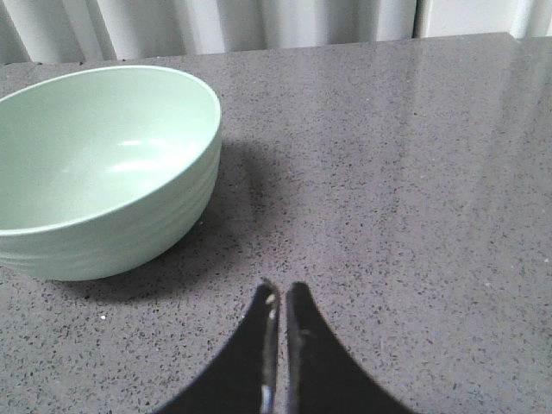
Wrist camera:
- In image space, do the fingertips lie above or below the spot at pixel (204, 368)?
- The fingertips appear above the spot at pixel (204, 368) in the 2D image.
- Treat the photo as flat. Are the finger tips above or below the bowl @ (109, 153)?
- In the photo, the finger tips are below the bowl @ (109, 153).
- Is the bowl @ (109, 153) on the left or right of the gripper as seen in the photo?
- Left, no doubt.
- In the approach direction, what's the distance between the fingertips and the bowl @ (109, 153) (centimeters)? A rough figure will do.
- Estimated 28 cm.
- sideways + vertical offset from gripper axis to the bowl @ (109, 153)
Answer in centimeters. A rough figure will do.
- Move the gripper 15 cm left and 3 cm down.
